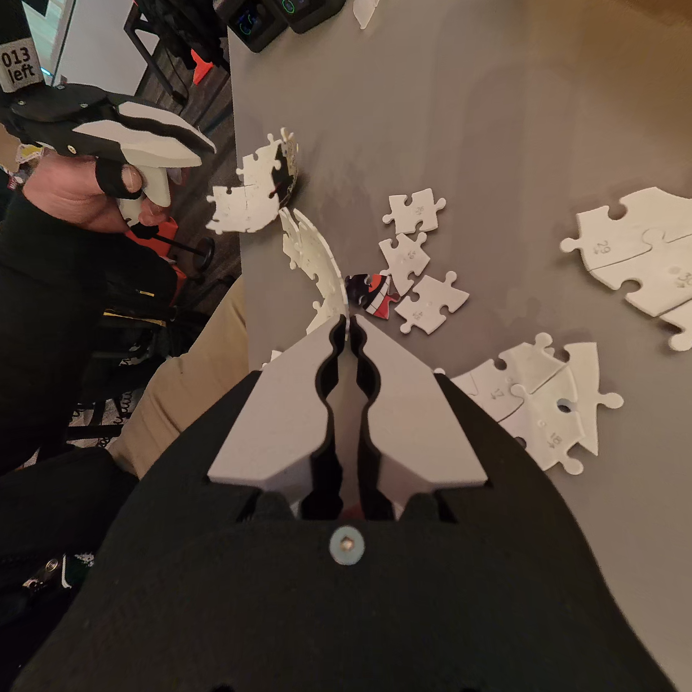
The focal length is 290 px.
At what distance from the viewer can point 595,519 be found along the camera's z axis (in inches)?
4.16

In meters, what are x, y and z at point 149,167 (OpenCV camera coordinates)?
(-0.169, -0.153, 0.249)

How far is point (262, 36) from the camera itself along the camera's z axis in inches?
13.82

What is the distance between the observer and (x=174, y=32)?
116.6 centimetres

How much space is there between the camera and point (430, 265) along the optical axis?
0.16m

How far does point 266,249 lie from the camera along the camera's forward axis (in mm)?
268

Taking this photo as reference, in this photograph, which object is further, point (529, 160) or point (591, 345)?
point (529, 160)

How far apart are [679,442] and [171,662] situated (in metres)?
0.15

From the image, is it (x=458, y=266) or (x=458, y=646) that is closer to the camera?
(x=458, y=646)

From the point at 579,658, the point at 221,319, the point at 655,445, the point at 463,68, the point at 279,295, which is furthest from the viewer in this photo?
the point at 221,319

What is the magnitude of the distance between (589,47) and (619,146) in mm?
55

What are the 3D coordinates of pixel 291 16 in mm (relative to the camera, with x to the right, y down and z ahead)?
(-56, -336, 296)

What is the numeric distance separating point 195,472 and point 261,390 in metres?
0.03

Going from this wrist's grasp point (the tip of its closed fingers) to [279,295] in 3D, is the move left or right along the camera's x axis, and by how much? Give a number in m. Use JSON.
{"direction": "left", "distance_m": 0.056}

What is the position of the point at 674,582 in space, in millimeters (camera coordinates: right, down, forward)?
(104, 75, 92)

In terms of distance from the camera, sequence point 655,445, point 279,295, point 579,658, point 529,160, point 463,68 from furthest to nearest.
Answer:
1. point 279,295
2. point 463,68
3. point 529,160
4. point 655,445
5. point 579,658

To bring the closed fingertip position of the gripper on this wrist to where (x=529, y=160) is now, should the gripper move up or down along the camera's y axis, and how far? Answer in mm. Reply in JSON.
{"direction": "up", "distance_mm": 74}

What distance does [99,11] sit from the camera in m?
3.08

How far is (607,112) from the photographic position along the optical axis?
124 mm

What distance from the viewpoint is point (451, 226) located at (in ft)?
0.52

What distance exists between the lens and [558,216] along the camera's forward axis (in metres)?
0.13

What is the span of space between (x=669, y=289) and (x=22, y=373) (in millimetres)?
514

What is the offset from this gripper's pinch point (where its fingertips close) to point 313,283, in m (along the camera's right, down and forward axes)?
(-0.025, -0.032, 0.068)

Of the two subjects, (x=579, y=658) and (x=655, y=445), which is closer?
(x=579, y=658)

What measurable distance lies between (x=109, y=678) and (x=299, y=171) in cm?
29.4

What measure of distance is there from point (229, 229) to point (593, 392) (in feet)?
0.93

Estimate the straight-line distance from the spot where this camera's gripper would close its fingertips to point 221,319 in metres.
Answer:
0.31
